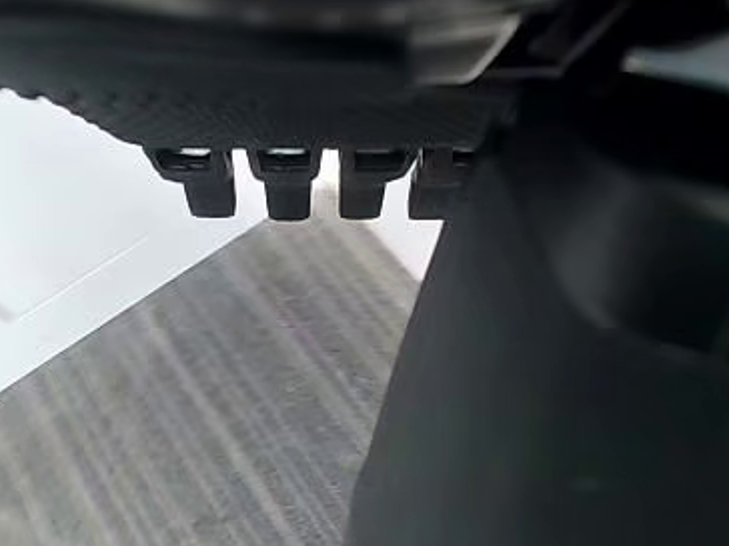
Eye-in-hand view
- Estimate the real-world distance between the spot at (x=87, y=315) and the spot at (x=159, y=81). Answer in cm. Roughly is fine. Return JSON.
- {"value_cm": 66}
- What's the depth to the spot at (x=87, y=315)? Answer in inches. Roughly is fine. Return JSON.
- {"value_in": 26}
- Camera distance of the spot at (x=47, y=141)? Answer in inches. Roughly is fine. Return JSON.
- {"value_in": 19}
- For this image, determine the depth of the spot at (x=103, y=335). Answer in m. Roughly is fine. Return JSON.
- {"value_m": 0.66}
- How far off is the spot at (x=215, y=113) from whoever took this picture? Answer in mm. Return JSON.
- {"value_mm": 69}
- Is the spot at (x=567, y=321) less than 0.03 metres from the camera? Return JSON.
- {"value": false}
